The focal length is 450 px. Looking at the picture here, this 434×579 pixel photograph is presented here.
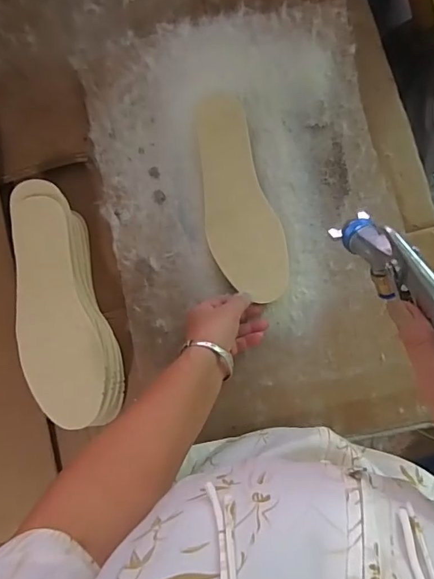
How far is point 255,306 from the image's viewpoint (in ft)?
1.830

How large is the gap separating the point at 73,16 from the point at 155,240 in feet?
1.118

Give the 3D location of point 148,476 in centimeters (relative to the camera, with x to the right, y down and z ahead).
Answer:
(-5.7, 15.7, 37.9)

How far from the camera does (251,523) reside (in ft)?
0.851

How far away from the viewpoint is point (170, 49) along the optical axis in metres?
0.584

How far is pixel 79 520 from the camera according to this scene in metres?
0.343

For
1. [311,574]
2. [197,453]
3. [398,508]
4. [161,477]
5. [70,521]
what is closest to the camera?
[311,574]

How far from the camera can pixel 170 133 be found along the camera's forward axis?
0.580m

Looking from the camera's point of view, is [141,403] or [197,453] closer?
[141,403]

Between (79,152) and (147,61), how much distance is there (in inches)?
5.75

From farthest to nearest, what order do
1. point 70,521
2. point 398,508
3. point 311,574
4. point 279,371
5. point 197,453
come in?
point 279,371, point 197,453, point 70,521, point 398,508, point 311,574

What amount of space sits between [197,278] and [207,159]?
15.2 centimetres

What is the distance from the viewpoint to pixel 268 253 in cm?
56.7

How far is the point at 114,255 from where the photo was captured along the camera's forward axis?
587mm

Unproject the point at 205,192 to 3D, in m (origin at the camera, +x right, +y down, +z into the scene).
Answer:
(-0.015, -0.122, 0.570)

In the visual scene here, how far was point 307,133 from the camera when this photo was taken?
58.0 centimetres

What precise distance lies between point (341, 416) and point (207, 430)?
6.73 inches

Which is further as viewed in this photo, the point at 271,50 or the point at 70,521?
the point at 271,50

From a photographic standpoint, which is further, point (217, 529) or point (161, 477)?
point (161, 477)

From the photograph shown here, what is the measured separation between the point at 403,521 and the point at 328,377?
0.308 m

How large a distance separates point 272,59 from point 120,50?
0.646 feet

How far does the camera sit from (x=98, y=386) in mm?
521

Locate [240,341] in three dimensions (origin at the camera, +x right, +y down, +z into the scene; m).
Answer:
(0.028, 0.063, 0.544)
